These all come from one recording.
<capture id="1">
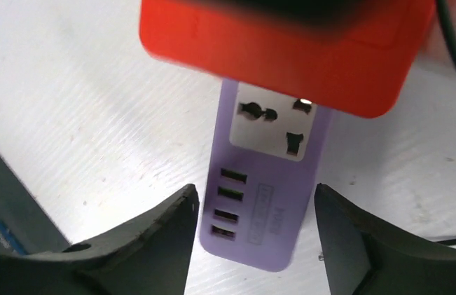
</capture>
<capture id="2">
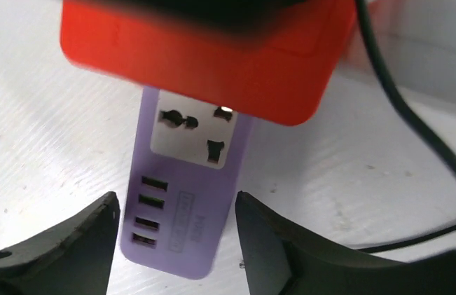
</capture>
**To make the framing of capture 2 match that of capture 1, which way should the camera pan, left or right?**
Left

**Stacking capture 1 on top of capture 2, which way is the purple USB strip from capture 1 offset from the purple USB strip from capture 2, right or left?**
Right

